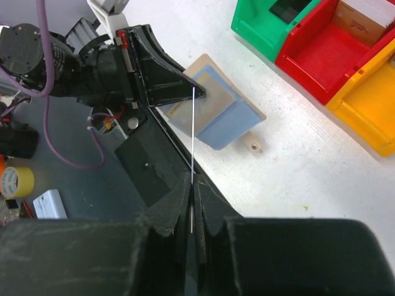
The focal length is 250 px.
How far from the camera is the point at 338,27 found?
1.452ft

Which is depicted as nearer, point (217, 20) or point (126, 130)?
point (217, 20)

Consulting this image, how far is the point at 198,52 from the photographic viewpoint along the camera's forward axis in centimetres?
54.8

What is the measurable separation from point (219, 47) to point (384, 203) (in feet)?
1.38

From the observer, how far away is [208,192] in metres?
0.11

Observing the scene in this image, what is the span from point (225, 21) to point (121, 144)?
0.37 m

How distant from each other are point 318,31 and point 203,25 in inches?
9.43

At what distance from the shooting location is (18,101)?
0.73 meters

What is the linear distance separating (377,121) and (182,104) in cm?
32.5

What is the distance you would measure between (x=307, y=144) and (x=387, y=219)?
0.555 ft

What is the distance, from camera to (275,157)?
0.46 meters

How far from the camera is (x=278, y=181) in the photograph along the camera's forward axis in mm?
458

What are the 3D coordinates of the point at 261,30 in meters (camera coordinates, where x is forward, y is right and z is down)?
(0.496, 0.131, -0.240)

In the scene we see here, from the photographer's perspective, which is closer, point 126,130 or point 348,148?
point 348,148

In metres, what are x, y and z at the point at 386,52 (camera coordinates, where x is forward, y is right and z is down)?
(0.346, 0.267, -0.135)

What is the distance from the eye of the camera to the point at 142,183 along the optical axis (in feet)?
1.86

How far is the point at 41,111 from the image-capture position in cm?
71.8

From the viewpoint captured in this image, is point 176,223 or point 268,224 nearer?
point 268,224

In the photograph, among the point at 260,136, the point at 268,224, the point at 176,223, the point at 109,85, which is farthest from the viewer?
the point at 260,136

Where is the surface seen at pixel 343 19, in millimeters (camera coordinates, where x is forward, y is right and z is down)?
(420, 251, -221)

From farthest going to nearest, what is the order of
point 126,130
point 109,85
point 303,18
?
point 126,130, point 303,18, point 109,85

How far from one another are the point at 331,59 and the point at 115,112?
1.574 feet

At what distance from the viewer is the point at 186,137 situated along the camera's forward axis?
21.17 inches
